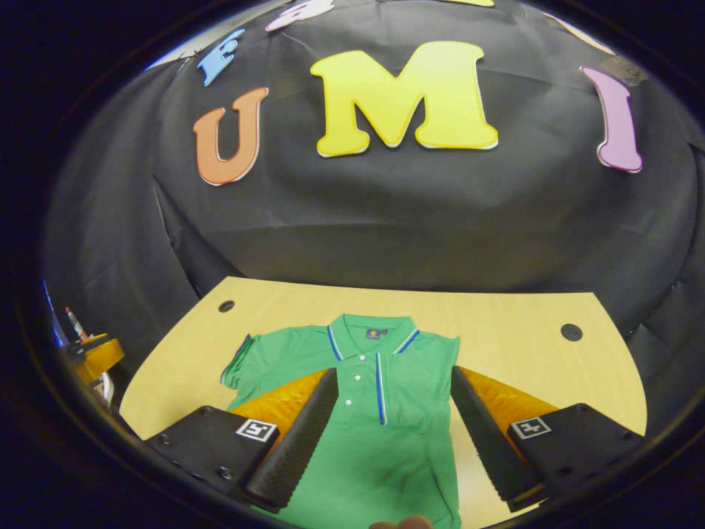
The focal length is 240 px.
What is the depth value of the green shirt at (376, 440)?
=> 9.3 in.
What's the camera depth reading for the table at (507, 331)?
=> 14.5 in.
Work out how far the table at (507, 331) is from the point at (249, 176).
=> 27.8 in.
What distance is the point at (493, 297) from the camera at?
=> 18.5 in.
